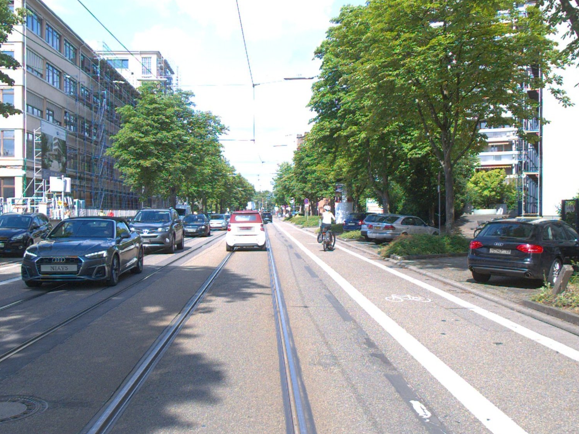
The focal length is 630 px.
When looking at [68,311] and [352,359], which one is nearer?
[352,359]

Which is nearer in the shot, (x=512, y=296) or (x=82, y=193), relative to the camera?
(x=512, y=296)

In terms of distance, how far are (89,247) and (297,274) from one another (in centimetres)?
519

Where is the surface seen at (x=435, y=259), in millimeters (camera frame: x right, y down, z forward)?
(4928, 1375, 21314)

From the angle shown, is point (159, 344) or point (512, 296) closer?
point (159, 344)

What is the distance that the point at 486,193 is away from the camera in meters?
59.2

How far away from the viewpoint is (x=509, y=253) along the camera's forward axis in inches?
524

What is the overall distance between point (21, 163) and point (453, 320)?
5532 centimetres

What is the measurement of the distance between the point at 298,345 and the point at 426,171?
39349 mm

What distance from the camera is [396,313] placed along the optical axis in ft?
32.6

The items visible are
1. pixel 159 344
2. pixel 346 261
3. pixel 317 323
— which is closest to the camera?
pixel 159 344

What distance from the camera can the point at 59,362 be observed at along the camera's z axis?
6360 millimetres

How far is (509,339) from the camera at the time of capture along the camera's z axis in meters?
7.95

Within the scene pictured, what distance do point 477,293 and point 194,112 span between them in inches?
2031

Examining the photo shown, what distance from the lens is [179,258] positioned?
20896 mm

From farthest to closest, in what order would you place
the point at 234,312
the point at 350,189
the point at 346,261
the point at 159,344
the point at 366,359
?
the point at 350,189
the point at 346,261
the point at 234,312
the point at 159,344
the point at 366,359

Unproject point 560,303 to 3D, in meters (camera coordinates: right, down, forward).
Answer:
(4.27, 1.30, 10.03)

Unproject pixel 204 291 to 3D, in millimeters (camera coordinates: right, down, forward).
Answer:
(-1650, 1382, 12077)

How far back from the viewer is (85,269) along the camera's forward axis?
1228 centimetres

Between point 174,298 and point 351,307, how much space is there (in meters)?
3.14

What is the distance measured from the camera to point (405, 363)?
6584 mm

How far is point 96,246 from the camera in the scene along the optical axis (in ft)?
41.2

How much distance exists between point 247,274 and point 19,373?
31.0 feet
